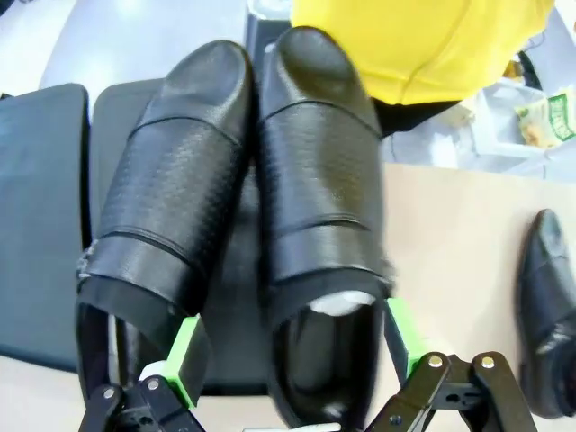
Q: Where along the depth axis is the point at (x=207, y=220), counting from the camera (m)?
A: 0.174
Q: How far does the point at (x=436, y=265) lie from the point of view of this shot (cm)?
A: 33.6
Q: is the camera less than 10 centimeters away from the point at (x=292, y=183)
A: nope
